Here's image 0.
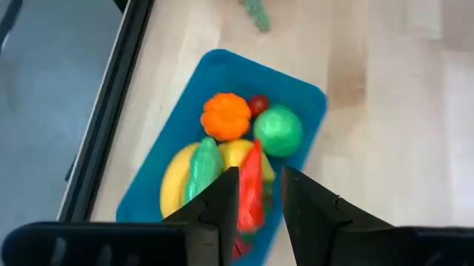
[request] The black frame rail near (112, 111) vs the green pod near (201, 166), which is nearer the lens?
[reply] the green pod
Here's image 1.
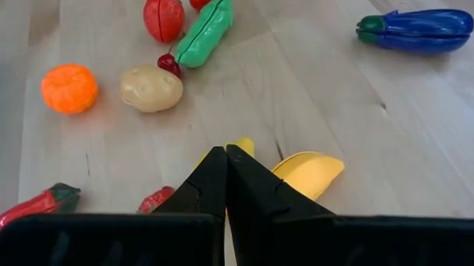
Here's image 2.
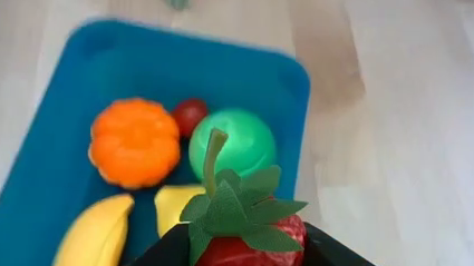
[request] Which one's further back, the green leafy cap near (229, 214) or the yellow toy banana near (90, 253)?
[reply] the yellow toy banana
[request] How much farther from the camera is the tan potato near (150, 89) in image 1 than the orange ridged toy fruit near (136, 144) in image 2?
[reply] 1.8 inches
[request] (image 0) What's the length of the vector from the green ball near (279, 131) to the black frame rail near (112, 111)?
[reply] approximately 7.2 inches
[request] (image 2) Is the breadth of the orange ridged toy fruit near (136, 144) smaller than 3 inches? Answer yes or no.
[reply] yes
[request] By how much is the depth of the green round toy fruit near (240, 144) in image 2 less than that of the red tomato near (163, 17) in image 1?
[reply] 3.7 inches
